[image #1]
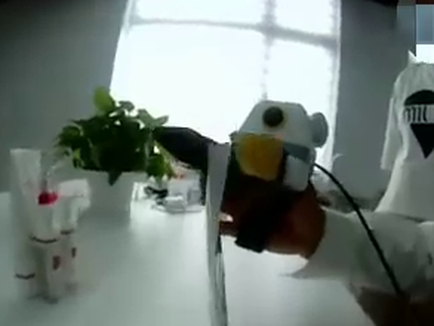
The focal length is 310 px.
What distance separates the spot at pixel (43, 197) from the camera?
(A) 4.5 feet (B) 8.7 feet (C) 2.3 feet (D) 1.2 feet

D

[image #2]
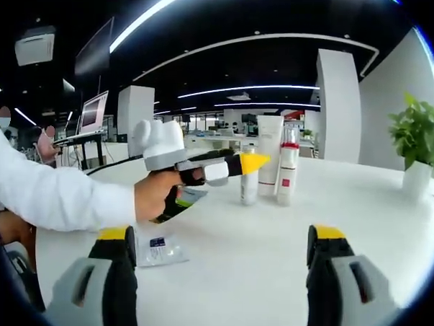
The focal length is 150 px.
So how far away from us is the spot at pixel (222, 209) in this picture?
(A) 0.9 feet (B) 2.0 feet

A

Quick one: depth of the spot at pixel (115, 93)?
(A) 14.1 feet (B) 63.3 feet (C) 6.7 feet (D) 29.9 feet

A

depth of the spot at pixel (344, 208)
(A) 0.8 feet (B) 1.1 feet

A

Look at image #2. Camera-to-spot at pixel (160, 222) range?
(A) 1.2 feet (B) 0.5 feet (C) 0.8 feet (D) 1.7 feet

C

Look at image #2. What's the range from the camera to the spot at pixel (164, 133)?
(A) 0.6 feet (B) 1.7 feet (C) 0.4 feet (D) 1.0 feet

A

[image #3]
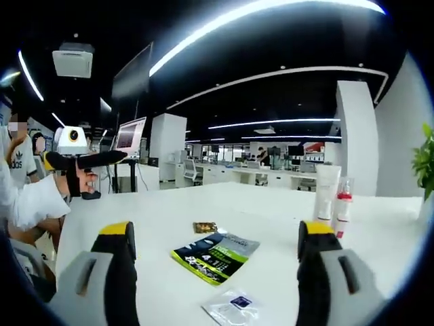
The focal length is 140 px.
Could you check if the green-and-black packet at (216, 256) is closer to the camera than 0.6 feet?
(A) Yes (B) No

B

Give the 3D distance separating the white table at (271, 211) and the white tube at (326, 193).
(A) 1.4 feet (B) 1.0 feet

B

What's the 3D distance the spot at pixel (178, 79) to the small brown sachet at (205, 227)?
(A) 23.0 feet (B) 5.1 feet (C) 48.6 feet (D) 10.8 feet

D

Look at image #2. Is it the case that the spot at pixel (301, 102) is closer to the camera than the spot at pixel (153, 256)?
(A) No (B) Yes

A

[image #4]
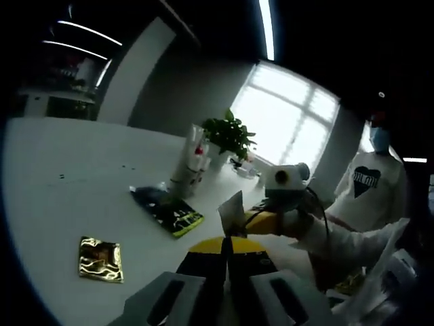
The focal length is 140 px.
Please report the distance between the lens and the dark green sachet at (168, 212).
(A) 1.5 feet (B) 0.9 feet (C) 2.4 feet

B

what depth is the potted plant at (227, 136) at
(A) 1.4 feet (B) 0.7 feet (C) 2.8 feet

C

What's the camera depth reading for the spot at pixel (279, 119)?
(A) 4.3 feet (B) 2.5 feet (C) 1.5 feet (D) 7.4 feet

D

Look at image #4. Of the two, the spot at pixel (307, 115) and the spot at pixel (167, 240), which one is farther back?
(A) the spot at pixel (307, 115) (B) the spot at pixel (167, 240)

A

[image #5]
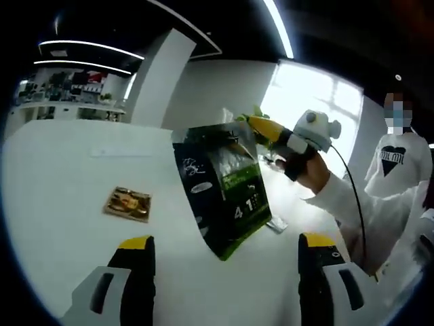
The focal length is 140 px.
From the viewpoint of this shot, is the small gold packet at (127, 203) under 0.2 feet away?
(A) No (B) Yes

A

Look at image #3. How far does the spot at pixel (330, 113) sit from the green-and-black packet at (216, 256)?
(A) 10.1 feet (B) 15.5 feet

B

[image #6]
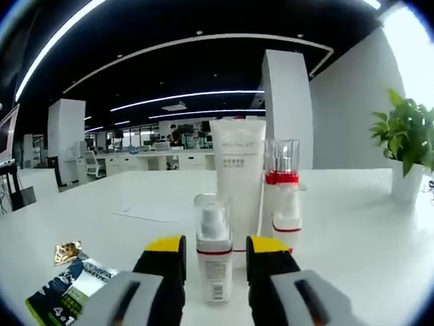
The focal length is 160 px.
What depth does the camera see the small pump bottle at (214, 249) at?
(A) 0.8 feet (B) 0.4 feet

B

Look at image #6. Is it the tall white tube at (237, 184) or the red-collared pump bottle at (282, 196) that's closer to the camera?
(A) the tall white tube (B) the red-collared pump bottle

B

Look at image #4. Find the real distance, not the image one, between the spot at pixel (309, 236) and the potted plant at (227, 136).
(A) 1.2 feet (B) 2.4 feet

B

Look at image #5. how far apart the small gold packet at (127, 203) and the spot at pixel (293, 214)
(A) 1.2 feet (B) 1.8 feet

A

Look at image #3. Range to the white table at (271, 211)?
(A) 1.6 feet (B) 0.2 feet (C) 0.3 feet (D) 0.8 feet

A

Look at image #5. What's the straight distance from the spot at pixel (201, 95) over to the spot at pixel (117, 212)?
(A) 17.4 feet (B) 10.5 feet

B

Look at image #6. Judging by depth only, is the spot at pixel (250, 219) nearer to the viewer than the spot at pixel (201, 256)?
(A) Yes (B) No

B

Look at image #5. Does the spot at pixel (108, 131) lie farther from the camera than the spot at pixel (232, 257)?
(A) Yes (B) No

A

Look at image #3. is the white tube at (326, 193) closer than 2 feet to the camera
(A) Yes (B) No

A

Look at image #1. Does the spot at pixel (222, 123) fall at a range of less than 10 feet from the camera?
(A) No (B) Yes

B

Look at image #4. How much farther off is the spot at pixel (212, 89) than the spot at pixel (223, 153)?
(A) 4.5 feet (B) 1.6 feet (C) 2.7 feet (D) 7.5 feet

A

